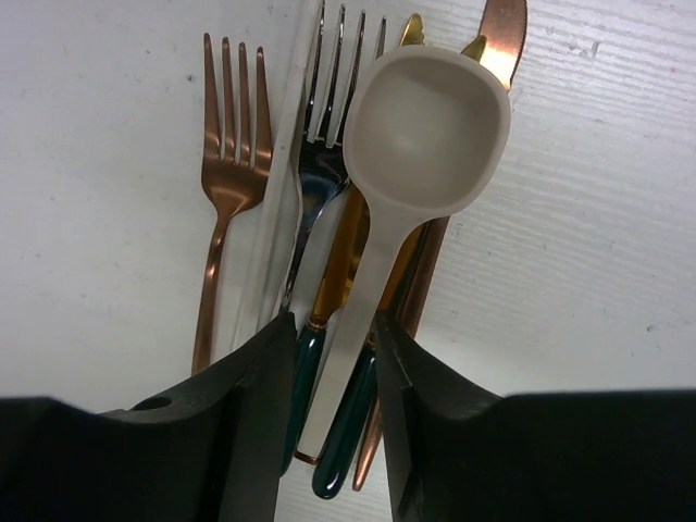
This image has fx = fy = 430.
Q: From the camera, how far is the point at (648, 455)? Use a full sentence.
A: From the look of it, the point at (648, 455) is 0.031 m from the camera.
Q: Please tell me the depth of the point at (48, 424) as seen from the camera. Use a full sentence.
A: The camera sees the point at (48, 424) at a depth of 0.033 m.
Q: Range to the silver fork located at (310, 196)? Use a full sentence.
A: Relative to the camera, the silver fork located at (310, 196) sits at a depth of 0.161 m.
Q: How do the cream spoon located at (430, 121) and the point at (20, 40) compare, which is closer to the camera? Use a full sentence.
A: Between the point at (20, 40) and the cream spoon located at (430, 121), the nearer to the camera turns out to be the cream spoon located at (430, 121).
Q: What's the distance to the copper fork located at (230, 175) from the camera position? Use a full sentence.
A: The copper fork located at (230, 175) lies at roughly 0.162 m from the camera.
Q: Need depth of the copper knife located at (502, 26) from the camera. Use a full sentence.
A: In camera coordinates, the copper knife located at (502, 26) has a depth of 0.136 m.
